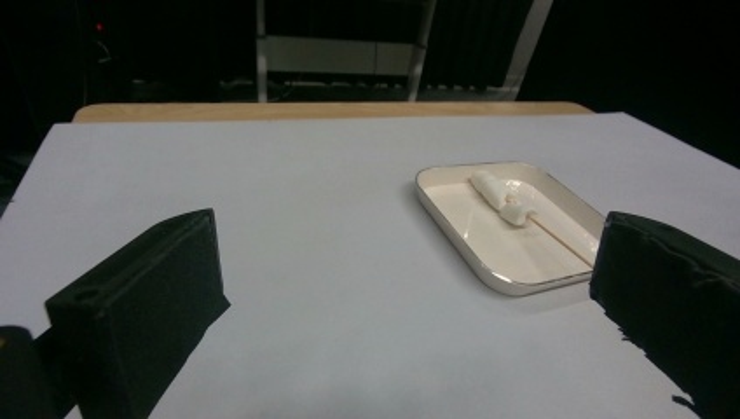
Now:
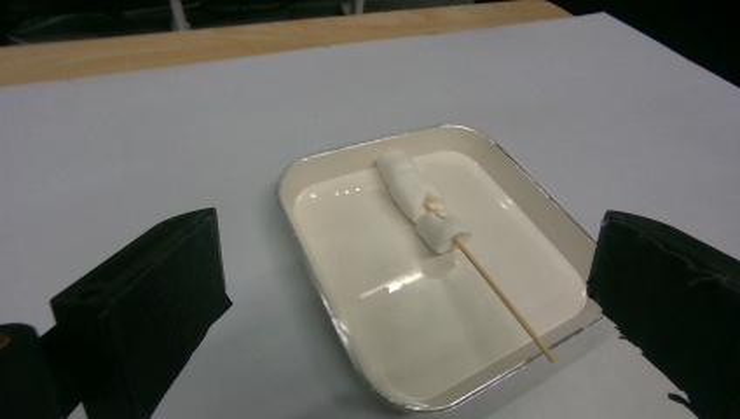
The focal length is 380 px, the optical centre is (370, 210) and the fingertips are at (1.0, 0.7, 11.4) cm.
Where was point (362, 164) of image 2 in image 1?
[460, 179]
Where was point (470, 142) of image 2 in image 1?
[530, 173]
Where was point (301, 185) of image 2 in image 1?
[426, 185]
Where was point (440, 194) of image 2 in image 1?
[515, 194]
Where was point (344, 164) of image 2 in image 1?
[450, 177]
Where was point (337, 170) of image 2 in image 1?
[446, 180]
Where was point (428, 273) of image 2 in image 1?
[510, 237]
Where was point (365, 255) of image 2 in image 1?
[470, 224]
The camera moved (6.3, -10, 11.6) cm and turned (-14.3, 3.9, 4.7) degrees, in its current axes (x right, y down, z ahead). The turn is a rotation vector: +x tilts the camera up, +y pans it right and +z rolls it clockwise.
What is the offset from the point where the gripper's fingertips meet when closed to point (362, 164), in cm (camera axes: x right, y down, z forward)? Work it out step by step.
In image 1: (460, 179)
Lens distortion: small
With the camera's turn undone = (460, 179) rotated by (14.3, -3.9, -4.7) degrees = (430, 74)
Parallax in y = 74 - 164 = -90 px
Pixels from centre = 74 - 210 = -136 px
Depth = (focal length * move down - pixels from centre * move ahead) / parallax = (380 * (-10) - (-136) * 11.6) / (-90) = (-3800 - (-1577.6)) / (-90) = -2222.4 / (-90) = 24.7 cm
Right of the camera = (x - centre x) * depth / focal length = (362 - 370) * 24.7 / 380 = -0.5 cm
Down from the camera = (y - centre y) * depth / focal length = (164 - 210) * 24.7 / 380 = -3.0 cm
From the fingertips = (right, down, depth) - fingertips = (-0.5, -3.0, 24.7) - (1.0, 0.7, 11.4) = (-1.5, -3.7, 13.3) cm
Between the fingers? no
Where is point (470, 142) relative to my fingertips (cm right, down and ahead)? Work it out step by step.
In image 1: (530, 173)
Lens distortion: small
With the camera's turn undone = (530, 173) rotated by (14.3, -3.9, -4.7) degrees = (501, 62)
Parallax in y = 62 - 142 = -80 px
Pixels from centre = 62 - 210 = -148 px
Depth = (focal length * move down - pixels from centre * move ahead) / parallax = (380 * (-10) - (-148) * 11.6) / (-80) = (-3800 - (-1716.8)) / (-80) = -2083.2 / (-80) = 26.0 cm
Right of the camera = (x - centre x) * depth / focal length = (470 - 370) * 26.0 / 380 = 6.8 cm
Down from the camera = (y - centre y) * depth / focal length = (142 - 210) * 26.0 / 380 = -4.7 cm
From the fingertips = (right, down, depth) - fingertips = (6.8, -4.7, 26.0) - (1.0, 0.7, 11.4) = (5.8, -5.4, 14.6) cm
Between the fingers? no
